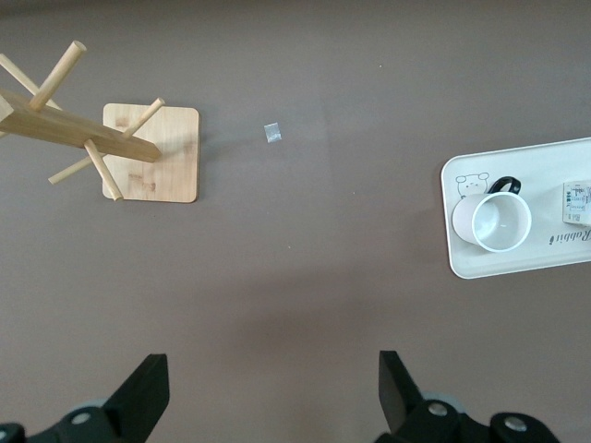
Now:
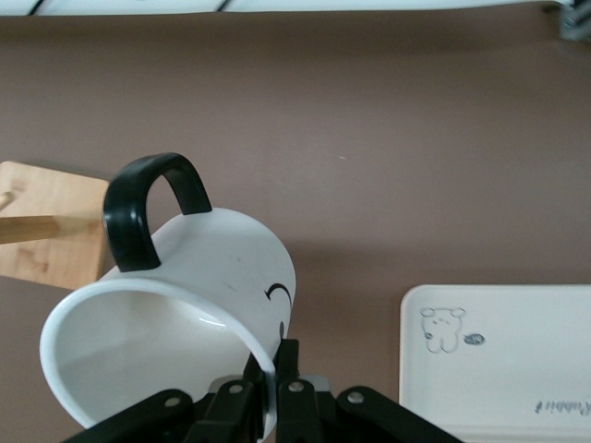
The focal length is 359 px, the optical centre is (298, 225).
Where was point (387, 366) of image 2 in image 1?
[435, 226]
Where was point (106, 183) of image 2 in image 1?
[194, 109]
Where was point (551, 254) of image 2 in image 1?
[548, 119]
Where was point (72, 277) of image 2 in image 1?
[177, 191]
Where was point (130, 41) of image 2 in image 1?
out of view
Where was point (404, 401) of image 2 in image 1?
[452, 251]
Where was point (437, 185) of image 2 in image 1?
[455, 77]
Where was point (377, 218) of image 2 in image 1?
[413, 110]
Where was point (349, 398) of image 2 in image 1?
on the gripper
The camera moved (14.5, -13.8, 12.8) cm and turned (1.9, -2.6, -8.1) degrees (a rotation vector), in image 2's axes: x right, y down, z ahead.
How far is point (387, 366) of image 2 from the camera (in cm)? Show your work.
Match in image 1: (435, 226)
Lens distortion: small
Corrected for the turn = (435, 226) rotated by (-1.9, 2.6, 8.1) degrees = (452, 259)
Parallax in y = 259 - 366 = -107 px
Pixels from centre = 259 - 225 = 34 px
Depth = (focal length × move down - pixels from centre × move ahead) / parallax = (359 × (-13.8) - 34 × 12.8) / (-107) = (-4954.2 - 435.2) / (-107) = -5389.4 / (-107) = 50.4 cm
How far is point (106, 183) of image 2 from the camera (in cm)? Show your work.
Match in image 1: (194, 109)
Lens distortion: small
Corrected for the turn = (194, 109) rotated by (-1.9, 2.6, 8.1) degrees = (228, 111)
Parallax in x = 228 - 106 = 122 px
Pixels from centre = 228 - 298 = -70 px
Depth = (focal length × move right - pixels from centre × move ahead) / parallax = (359 × 14.5 - (-70) × 12.8) / 122 = (5205.5 - (-896)) / 122 = 6101.5 / 122 = 50.0 cm
